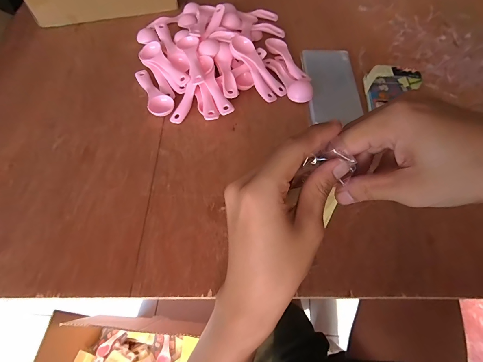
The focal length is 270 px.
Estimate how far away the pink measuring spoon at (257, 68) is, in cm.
40.9
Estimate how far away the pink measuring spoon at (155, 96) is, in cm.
40.5
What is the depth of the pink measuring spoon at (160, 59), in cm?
42.0
